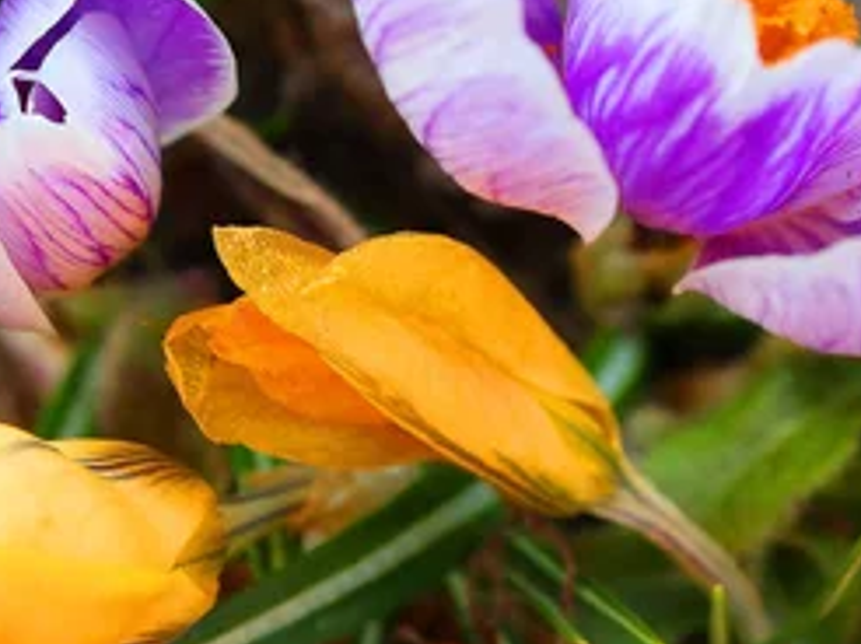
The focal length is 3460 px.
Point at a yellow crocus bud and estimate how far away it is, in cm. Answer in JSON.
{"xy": [397, 369], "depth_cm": 22.0}
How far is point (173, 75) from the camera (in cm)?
23.5
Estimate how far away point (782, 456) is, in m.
0.264
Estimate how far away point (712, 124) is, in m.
0.211
